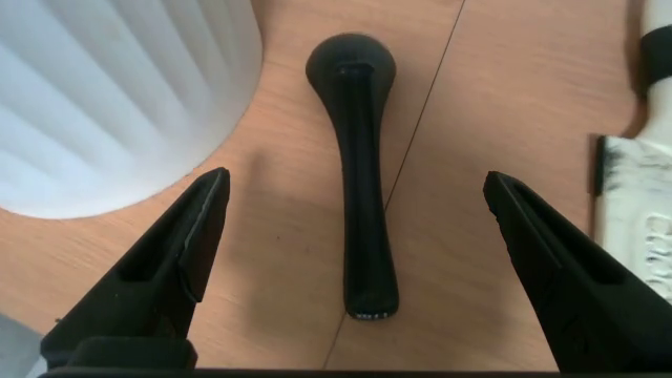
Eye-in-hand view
How far does the camera sit from the spoon at (357, 189), in mm?
Answer:
Approximately 159 mm.
Estimate the camera's range to pixel (76, 88). (Unit: mm)
Answer:
Roughly 106 mm.
How far from the camera would you say pixel (308, 316) is, in mm?
Answer:
Roughly 148 mm from the viewpoint.
distance camera pixel (310, 19)
(Unit: mm)
Answer:
That's 207 mm.
Does pixel (591, 196) fall at a range of less than 400 mm from the camera?
Answer:
Yes
Quick one: pixel (144, 169) or pixel (582, 99), which is farther out from the camera?
Answer:
That's pixel (582, 99).
